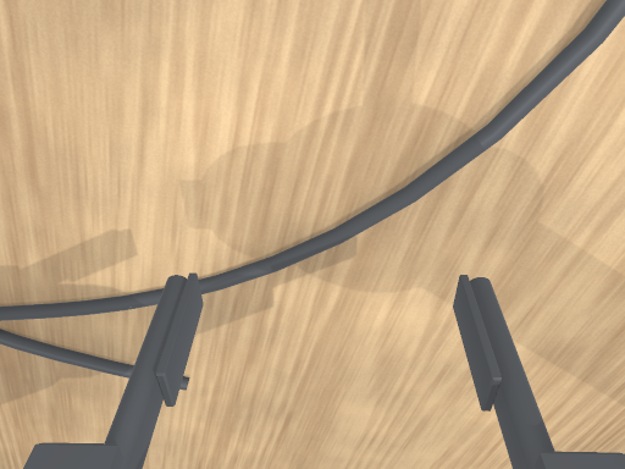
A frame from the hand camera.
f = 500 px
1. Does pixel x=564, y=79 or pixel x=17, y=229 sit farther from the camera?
Pixel x=17, y=229
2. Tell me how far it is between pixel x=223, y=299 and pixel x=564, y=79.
15.5 cm
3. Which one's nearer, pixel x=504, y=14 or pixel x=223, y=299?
Pixel x=504, y=14
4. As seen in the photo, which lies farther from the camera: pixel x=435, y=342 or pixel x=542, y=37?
Pixel x=435, y=342
